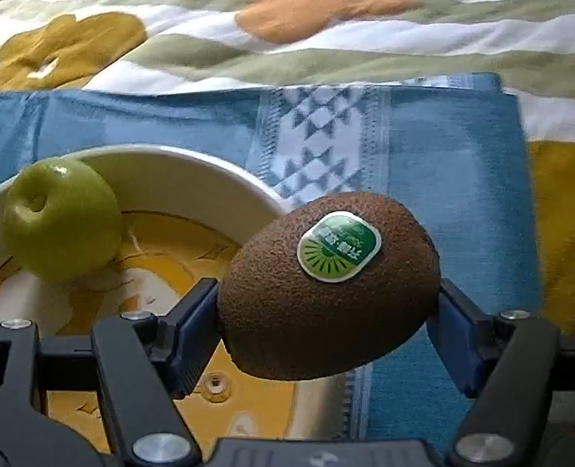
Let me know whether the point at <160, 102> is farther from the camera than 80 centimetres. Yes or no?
No.
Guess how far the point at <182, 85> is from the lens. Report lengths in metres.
The depth is 0.645 metres.
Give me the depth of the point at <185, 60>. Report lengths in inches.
Looks like 26.4 inches.
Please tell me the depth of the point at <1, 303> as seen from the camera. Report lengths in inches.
Maybe 9.5 inches.
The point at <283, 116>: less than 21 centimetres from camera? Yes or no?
No.
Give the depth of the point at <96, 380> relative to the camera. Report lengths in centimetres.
Approximately 9.4 centimetres.
